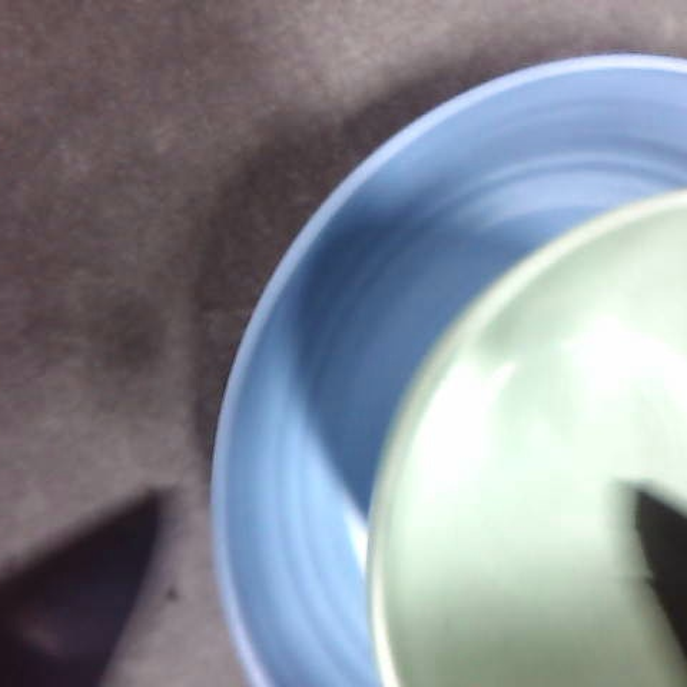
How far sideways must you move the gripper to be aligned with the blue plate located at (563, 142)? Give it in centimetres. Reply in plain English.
3.9 centimeters to the right to line up with the blue plate.
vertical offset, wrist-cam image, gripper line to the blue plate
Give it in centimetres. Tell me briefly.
Target offset 6.1 centimeters up.
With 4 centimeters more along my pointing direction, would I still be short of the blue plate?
Yep.
